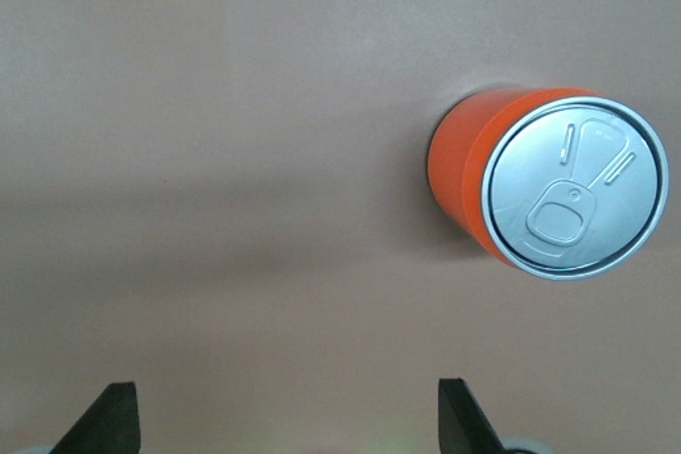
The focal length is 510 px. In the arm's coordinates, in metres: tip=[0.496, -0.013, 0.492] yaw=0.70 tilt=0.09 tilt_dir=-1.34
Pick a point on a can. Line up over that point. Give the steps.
Can: at (552, 176)
Where the gripper would land: (325, 172)
Gap right in the picture ≈ 0.205 m
Gap up in the picture ≈ 0.022 m
Picture right, in the arm's axes = (cos(yaw), sin(yaw)) = (cos(0.70), sin(0.70)) = (0.765, 0.644)
Picture up, in the arm's axes = (-sin(yaw), cos(yaw)) = (-0.644, 0.765)
Move = gap right × picture right + gap up × picture up = 0.205 × (0.765, 0.644) + 0.022 × (-0.644, 0.765) = (0.143, 0.149) m
Goal = tip + move = (0.496, -0.013) + (0.143, 0.149) = (0.639, 0.136) m
Length of the move = √(0.143² + 0.149²) = 0.207 m
Lined up before moving (within 0.02 m)? 0.207 ≥ 0.02, so no
